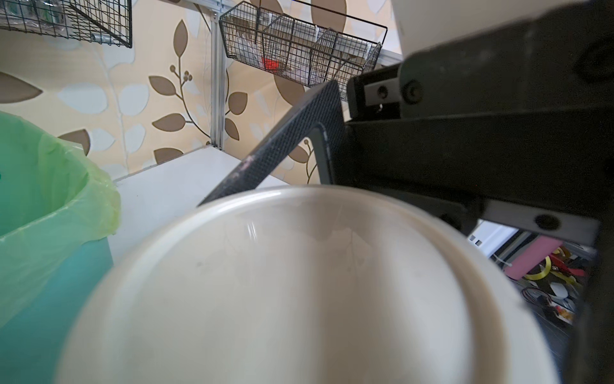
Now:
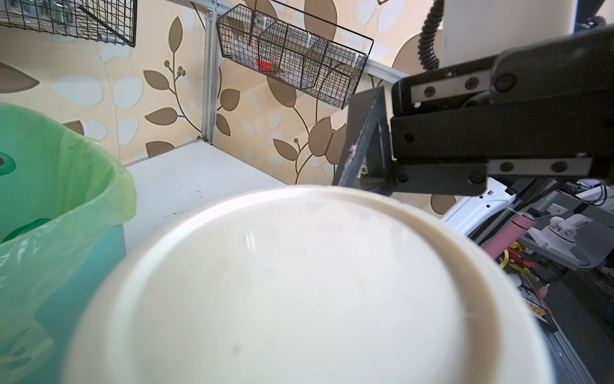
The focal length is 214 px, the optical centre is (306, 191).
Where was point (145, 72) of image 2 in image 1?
[150, 78]
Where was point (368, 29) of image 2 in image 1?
[380, 16]
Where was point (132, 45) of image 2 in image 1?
[130, 46]
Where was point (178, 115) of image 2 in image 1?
[186, 121]
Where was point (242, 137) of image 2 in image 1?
[251, 140]
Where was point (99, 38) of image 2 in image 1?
[92, 39]
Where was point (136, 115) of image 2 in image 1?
[142, 122]
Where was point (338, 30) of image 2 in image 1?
[347, 20]
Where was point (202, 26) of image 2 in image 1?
[208, 29]
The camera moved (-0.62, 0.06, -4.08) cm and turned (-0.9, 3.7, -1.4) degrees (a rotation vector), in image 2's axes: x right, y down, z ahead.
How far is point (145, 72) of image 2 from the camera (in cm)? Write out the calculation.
Match in image 1: (150, 78)
Lens distortion: small, but non-square pixels can throw off triangulation
Depth ≈ 56.2 cm
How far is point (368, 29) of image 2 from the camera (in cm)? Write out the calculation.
Match in image 1: (380, 16)
Lens distortion: small, but non-square pixels can throw off triangulation
Depth ≈ 55.6 cm
